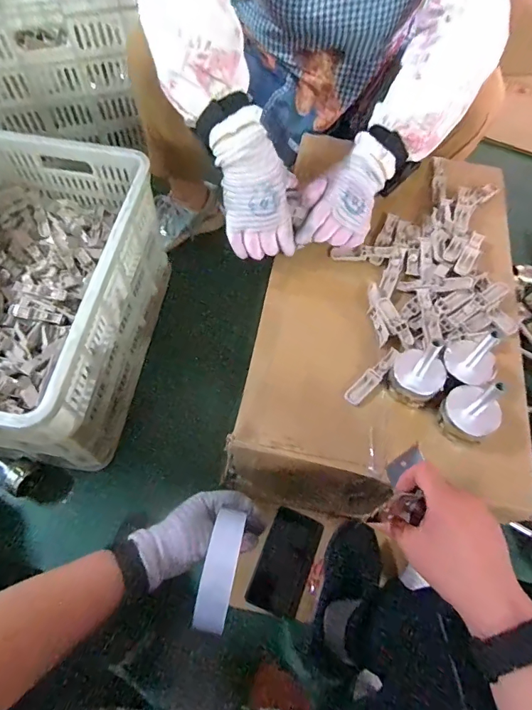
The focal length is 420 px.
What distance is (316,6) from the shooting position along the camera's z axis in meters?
0.624

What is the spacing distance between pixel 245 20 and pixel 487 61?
1.366 ft

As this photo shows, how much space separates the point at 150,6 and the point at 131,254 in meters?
0.385

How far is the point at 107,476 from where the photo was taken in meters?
0.831

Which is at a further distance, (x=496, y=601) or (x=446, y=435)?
(x=446, y=435)

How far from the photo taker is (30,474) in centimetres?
77.7

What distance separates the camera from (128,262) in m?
0.785

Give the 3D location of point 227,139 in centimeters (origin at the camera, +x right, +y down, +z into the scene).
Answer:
(-4.8, -26.7, 51.4)

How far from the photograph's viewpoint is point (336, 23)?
64.5cm

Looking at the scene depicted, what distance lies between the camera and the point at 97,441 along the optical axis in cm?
74.5

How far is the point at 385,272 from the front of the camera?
2.066 ft

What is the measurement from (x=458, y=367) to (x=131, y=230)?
598 millimetres

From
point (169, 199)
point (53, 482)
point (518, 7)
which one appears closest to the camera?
point (53, 482)

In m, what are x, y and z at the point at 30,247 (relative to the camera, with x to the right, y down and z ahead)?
(-0.466, -0.214, 0.826)

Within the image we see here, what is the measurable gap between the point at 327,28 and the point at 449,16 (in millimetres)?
188

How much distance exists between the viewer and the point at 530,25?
1.455 metres

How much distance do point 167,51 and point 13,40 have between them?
0.673 metres

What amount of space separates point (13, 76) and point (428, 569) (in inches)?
49.17

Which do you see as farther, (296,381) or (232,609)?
(232,609)

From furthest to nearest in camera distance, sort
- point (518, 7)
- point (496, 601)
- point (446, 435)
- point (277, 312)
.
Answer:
point (518, 7), point (277, 312), point (446, 435), point (496, 601)

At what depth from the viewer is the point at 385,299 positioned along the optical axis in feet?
1.909

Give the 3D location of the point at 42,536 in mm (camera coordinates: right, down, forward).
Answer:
(-418, 339, 777)

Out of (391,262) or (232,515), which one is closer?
(232,515)
